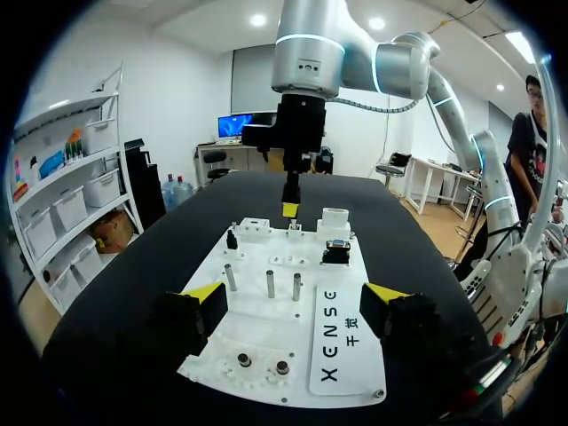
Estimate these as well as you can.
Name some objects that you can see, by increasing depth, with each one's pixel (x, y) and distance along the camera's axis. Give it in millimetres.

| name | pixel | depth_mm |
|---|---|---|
| white assembly board | [293, 332] | 170 |
| silver metal peg | [296, 287] | 195 |
| silver metal peg | [271, 287] | 203 |
| white plastic block | [331, 217] | 317 |
| white plastic block | [260, 227] | 336 |
| black stool | [396, 166] | 1940 |
| white desk | [431, 167] | 2013 |
| black stool | [216, 156] | 2055 |
| computer monitor | [230, 126] | 2705 |
| white desk | [255, 161] | 2861 |

